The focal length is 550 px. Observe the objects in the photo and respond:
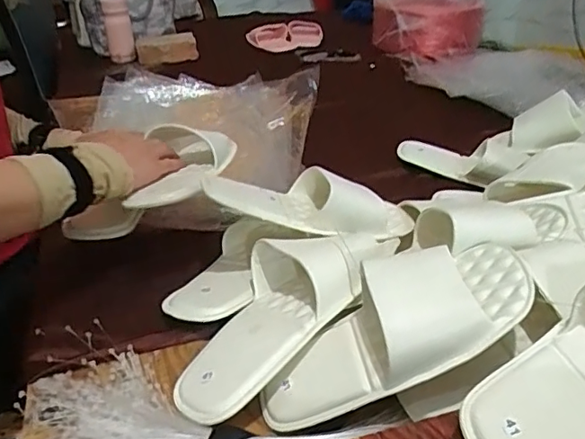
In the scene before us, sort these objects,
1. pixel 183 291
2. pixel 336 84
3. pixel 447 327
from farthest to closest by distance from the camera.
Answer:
pixel 336 84 → pixel 183 291 → pixel 447 327

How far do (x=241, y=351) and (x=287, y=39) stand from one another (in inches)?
53.75

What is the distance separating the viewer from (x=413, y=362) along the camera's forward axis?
400mm

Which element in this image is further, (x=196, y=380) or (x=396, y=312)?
(x=196, y=380)

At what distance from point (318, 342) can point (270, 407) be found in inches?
2.63

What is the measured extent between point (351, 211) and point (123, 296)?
0.259m

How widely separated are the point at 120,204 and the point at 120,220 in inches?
0.96

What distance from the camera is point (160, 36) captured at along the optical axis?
167.4cm

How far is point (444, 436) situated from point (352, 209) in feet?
0.826

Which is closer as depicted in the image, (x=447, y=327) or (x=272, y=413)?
(x=447, y=327)

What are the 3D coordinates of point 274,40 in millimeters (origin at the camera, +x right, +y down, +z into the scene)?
(-55, -545, 1657)

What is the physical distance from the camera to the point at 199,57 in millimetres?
1544

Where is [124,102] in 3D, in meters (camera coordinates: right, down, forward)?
(-0.311, -0.217, 1.008)

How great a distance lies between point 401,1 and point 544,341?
145.8cm

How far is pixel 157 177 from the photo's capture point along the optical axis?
0.632m

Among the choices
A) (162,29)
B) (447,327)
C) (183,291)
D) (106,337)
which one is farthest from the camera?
(162,29)

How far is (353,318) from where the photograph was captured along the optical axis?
0.470 metres

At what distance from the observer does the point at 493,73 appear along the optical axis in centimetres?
132.0

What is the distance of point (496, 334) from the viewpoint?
0.391 metres

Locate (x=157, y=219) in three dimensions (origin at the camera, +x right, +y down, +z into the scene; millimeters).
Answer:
(-170, 1, 690)

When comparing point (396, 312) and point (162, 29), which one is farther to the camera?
point (162, 29)

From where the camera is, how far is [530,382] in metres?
0.361

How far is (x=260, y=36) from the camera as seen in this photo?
168.4 centimetres
